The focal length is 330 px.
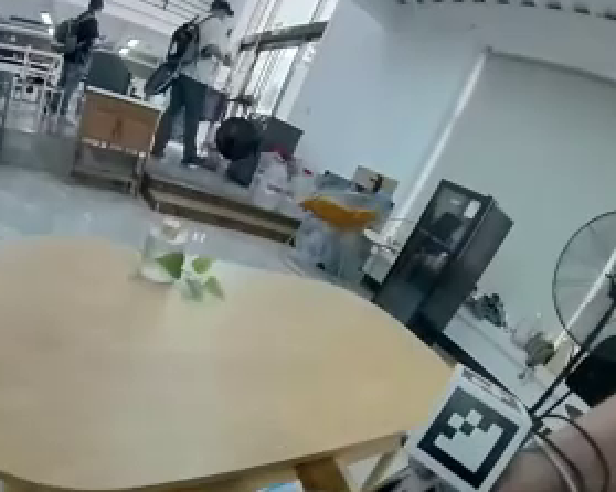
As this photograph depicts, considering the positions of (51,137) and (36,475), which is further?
(51,137)

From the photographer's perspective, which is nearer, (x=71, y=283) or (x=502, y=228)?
(x=71, y=283)

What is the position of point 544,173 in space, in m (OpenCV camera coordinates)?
(1.947, -0.668, 2.602)

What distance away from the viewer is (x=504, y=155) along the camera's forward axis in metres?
2.876

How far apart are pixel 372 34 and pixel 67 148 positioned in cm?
359.5

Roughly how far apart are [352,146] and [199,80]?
179.6 centimetres

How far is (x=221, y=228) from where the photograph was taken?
293.9cm

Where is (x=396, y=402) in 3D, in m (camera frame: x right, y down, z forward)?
(0.154, 0.252, 0.509)

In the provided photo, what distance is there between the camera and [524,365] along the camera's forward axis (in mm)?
2106

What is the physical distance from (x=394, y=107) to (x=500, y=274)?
201.7 cm

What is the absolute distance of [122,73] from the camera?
8.555ft

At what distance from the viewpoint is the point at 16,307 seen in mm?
301

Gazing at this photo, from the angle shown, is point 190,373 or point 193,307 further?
point 193,307

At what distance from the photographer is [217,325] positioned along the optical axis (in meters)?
0.477

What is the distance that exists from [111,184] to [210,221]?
968mm

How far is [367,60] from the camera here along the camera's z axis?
394.1 cm

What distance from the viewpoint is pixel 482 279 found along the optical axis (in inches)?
110.19

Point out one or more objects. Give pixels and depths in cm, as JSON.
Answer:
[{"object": "small plant", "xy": [184, 270], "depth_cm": 54.4}]
